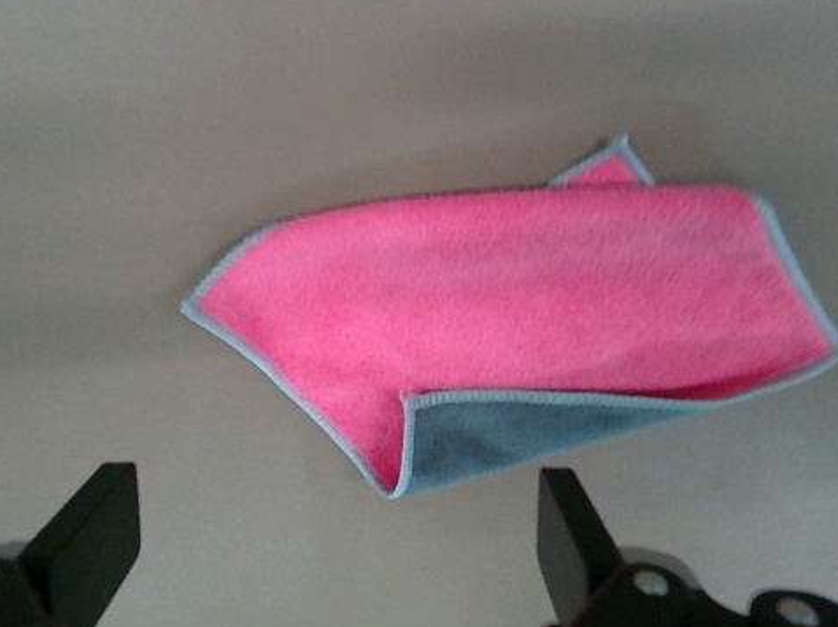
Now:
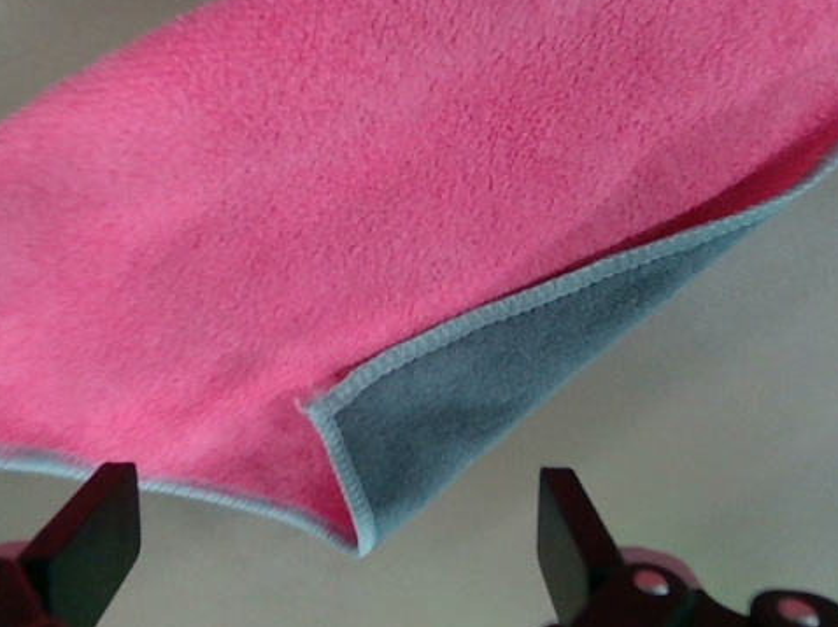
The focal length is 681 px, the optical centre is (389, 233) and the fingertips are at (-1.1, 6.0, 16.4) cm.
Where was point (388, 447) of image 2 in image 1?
[433, 443]
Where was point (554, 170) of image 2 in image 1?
[582, 333]
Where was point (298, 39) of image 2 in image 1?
[484, 226]
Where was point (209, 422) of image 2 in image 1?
[348, 386]
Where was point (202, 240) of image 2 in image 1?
[394, 292]
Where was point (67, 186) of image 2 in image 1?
[355, 245]
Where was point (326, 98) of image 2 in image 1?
[484, 254]
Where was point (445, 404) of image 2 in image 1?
[472, 435]
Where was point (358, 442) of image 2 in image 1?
[419, 431]
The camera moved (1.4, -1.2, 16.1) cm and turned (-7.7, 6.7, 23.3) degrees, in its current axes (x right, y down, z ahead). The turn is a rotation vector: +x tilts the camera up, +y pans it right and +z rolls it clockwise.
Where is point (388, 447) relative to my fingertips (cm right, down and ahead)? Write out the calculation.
Match in image 1: (433, 443)
Lens distortion: small
Without the rotation = (433, 443) rotated by (7.7, -6.7, -23.3) degrees = (414, 330)
Parallax in y = 330 - 447 = -117 px
Pixels from centre = 330 - 233 = 97 px
Depth = (focal length · move down - pixels from centre · move ahead) / parallax = (681 · (-1.2) - 97 · 16.1) / (-117) = (-817.2 - 1561.7) / (-117) = -2378.9 / (-117) = 20.3 cm
Right of the camera = (x - centre x) · depth / focal length = (388 - 389) · 20.3 / 681 = 0.0 cm
Down from the camera = (y - centre y) · depth / focal length = (447 - 233) · 20.3 / 681 = 6.4 cm
From the fingertips = (right, down, depth) - fingertips = (0.0, 6.4, 20.3) - (-1.1, 6.0, 16.4) = (1.1, 0.4, 3.9) cm
Between the fingers? no
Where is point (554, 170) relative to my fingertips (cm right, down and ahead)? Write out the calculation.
Match in image 1: (582, 333)
Lens distortion: small
Without the rotation = (582, 333) rotated by (7.7, -6.7, -23.3) degrees = (505, 176)
Parallax in x = 505 - 554 = -49 px
Pixels from centre = 505 - 389 = 116 px
Depth = (focal length · move right - pixels from centre · move ahead) / parallax = (681 · 1.4 - 116 · 16.1) / (-49) = (953.4 - 1867.6) / (-49) = -914.2 / (-49) = 18.7 cm
Right of the camera = (x - centre x) · depth / focal length = (554 - 389) · 18.7 / 681 = 4.5 cm
Down from the camera = (y - centre y) · depth / focal length = (170 - 233) · 18.7 / 681 = -1.7 cm
From the fingertips = (right, down, depth) - fingertips = (4.5, -1.7, 18.7) - (-1.1, 6.0, 16.4) = (5.6, -7.7, 2.3) cm
Between the fingers? no
